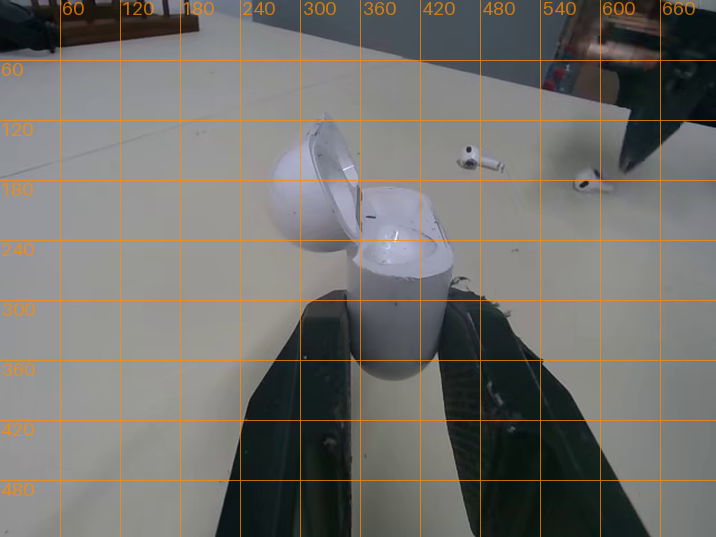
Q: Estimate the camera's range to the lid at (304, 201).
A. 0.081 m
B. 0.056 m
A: A
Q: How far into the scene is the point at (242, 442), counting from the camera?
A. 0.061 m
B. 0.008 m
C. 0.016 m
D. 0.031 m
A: A
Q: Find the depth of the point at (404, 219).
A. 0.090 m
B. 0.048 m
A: A
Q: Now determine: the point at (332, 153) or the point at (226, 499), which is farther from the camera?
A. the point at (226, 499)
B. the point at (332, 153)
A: B
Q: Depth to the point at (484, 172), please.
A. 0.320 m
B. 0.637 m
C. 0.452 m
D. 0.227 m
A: A
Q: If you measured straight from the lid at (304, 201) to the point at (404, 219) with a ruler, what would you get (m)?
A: 0.021 m
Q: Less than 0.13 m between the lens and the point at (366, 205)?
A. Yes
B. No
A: A
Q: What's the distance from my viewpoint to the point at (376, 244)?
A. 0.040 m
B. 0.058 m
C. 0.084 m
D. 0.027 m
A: C
